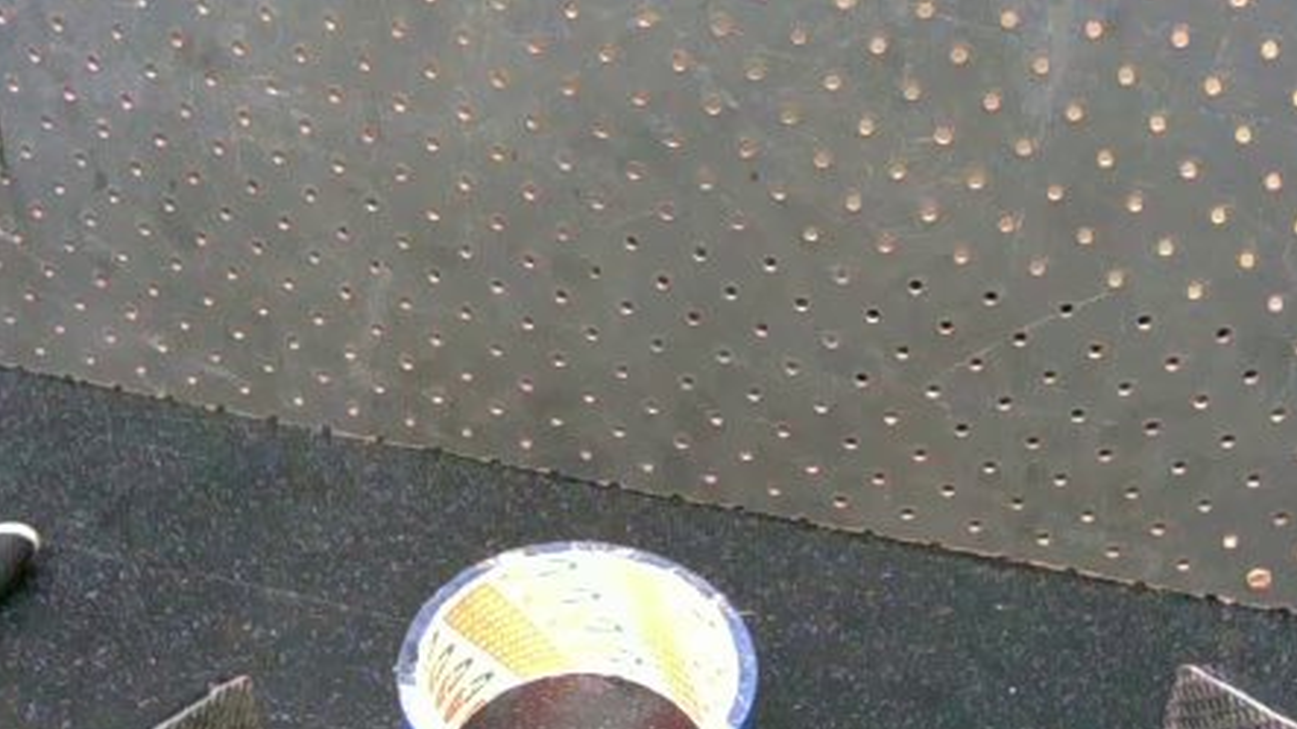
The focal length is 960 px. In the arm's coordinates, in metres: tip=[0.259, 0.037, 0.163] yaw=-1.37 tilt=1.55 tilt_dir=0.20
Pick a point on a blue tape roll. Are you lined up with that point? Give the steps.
Blue tape roll: at (575, 718)
Going straight down, the gripper lands: below the picture
Offset right in the picture ≈ -0.031 m
Offset up in the picture ≈ 0.131 m
Picture right, in the arm's axes = (cos(yaw), sin(yaw)) = (cos(-1.37), sin(-1.37)) = (0.199, -0.980)
Picture up, in the arm's axes = (-sin(yaw), cos(yaw)) = (0.980, 0.199)
Move = offset right × picture right + offset up × picture up = -0.031 × (0.199, -0.980) + 0.131 × (0.980, 0.199) = (0.122, 0.056) m
Goal = tip + move = (0.259, 0.037) + (0.122, 0.056) = (0.381, 0.093) m
Length of the move = √(0.122² + 0.056²) = 0.134 m
Lined up (within 0.02 m)? 0.134 ≥ 0.02, so no
